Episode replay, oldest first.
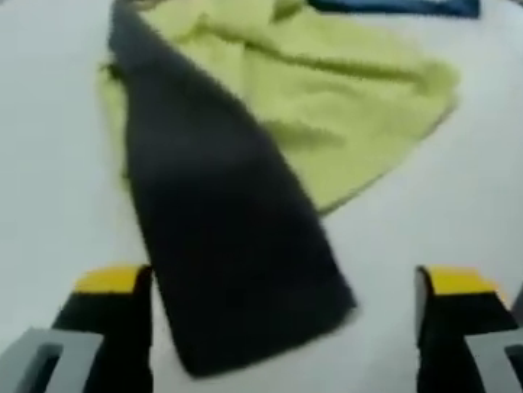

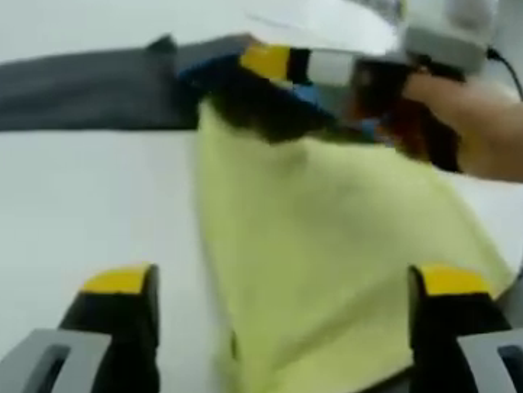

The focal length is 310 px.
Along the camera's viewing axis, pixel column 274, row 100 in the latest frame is 294 millimetres out.
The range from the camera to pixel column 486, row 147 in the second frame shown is 161 millimetres.
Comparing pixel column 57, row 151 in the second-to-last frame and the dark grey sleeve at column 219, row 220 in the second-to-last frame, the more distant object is pixel column 57, row 151 in the second-to-last frame.
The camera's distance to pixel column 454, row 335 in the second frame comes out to 68 millimetres.
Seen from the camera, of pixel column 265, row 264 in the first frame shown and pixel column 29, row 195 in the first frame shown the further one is pixel column 29, row 195 in the first frame shown.
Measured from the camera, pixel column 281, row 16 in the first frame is 291 millimetres away.
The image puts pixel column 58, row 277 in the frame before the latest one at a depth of 148 millimetres.
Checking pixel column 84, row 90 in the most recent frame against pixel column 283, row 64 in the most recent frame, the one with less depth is pixel column 283, row 64 in the most recent frame.
